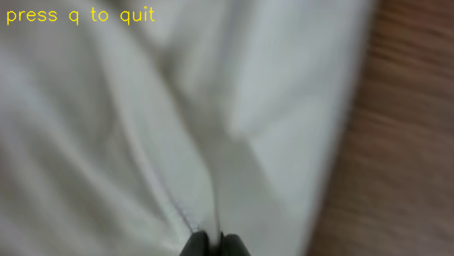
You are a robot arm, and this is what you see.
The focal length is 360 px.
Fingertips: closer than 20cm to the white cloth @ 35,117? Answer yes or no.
yes
